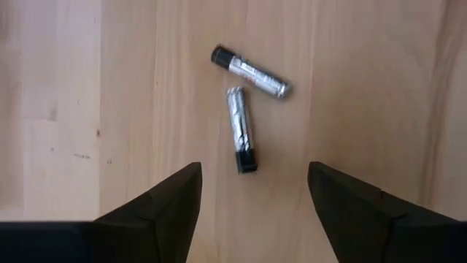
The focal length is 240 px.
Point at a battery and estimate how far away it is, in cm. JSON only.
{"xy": [265, 79], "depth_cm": 11.3}
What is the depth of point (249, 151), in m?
0.12
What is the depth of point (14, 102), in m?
0.20
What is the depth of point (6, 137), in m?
0.20
